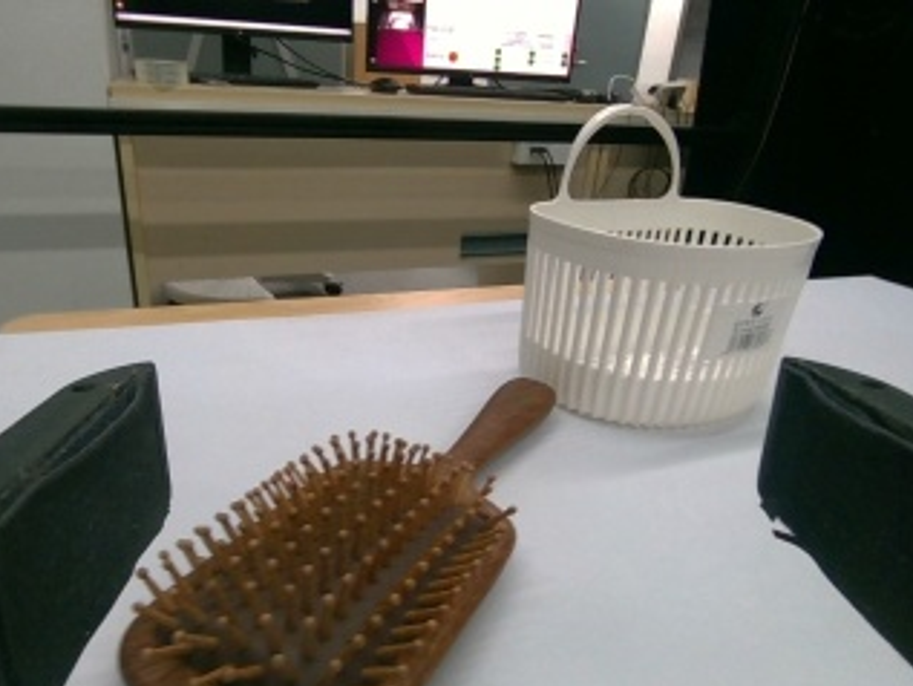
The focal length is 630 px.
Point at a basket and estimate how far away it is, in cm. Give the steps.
Location: (663, 306)
Edges: (531, 231), (786, 321)
Span in the image = √((786 - 531)² + (321 - 231)²) = 270 px
Actual span ≈ 13.8 cm
Depth = focal length × actual span / span in the image = 630 × 13.8 / 270 = 32.2 cm
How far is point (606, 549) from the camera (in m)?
0.244
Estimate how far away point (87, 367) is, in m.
0.366
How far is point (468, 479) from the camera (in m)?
0.223
